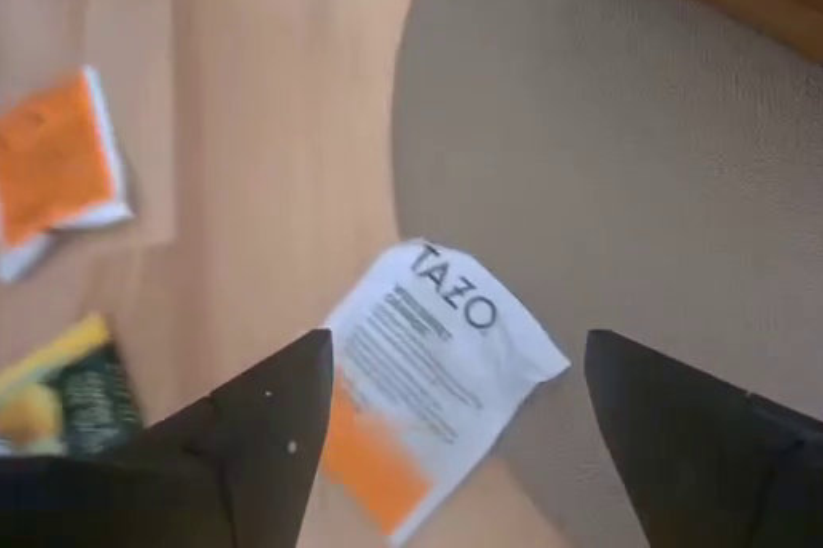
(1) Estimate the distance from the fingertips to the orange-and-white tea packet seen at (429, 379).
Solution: 0.058 m.
